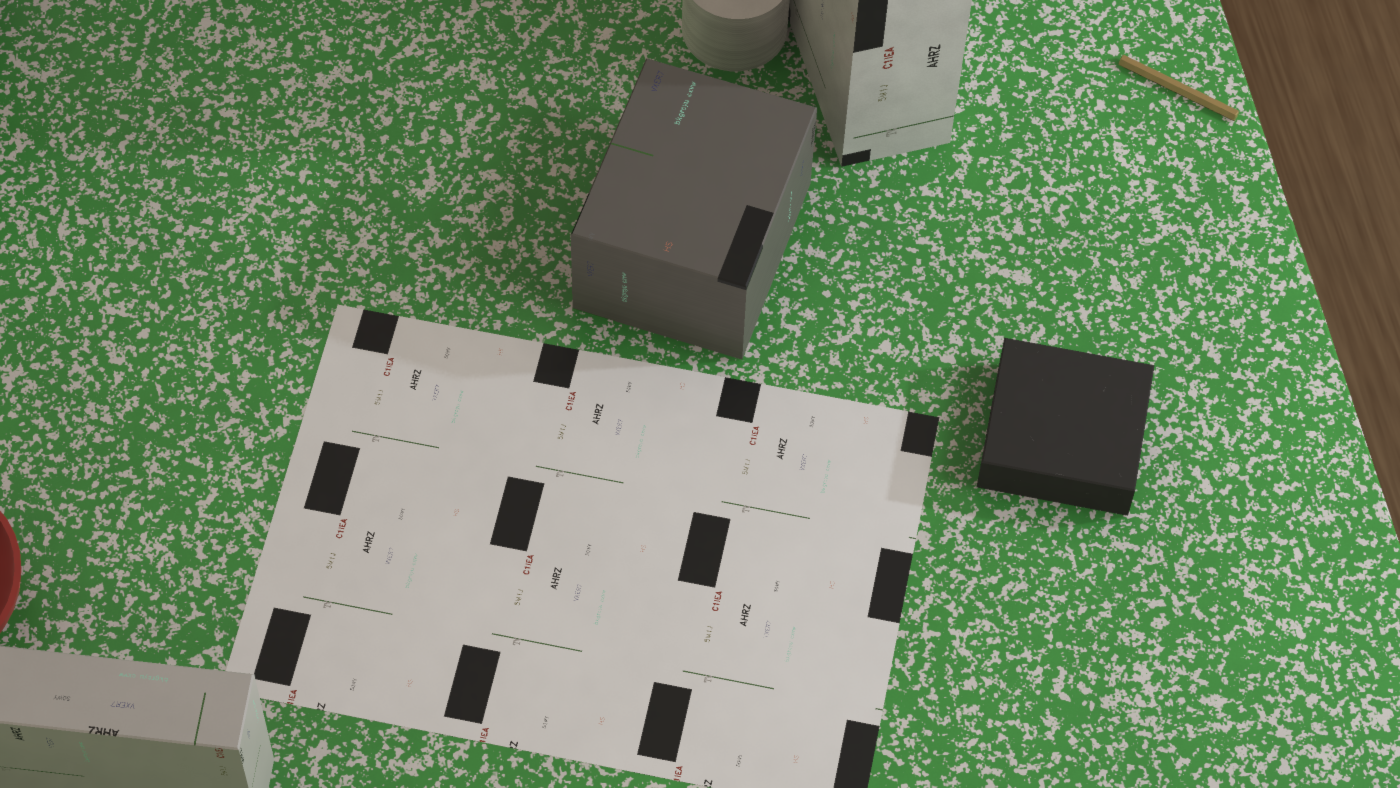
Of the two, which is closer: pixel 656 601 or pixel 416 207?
pixel 656 601

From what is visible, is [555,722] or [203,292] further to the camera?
[203,292]

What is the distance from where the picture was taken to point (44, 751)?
4.579ft

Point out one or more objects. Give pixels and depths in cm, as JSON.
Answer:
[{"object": "box", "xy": [692, 208], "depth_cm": 153.7}]

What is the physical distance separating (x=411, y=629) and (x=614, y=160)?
24.3 centimetres

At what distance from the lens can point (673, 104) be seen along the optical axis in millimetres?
1566

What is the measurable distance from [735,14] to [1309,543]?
38.4 centimetres

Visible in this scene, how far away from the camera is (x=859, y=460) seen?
1549 millimetres

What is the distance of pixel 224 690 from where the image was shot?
1.383 metres

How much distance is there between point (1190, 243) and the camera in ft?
5.294

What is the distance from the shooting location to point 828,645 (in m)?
1.500

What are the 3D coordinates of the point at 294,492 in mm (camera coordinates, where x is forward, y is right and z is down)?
(1534, -191, 46)

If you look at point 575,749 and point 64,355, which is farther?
point 64,355

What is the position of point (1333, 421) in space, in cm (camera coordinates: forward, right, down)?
(156.5, 30.4, 1.3)

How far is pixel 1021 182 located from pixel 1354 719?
0.322 meters

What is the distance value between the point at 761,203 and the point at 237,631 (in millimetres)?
316

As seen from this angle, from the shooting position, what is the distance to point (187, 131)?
1635 millimetres

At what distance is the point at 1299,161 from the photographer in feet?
8.390
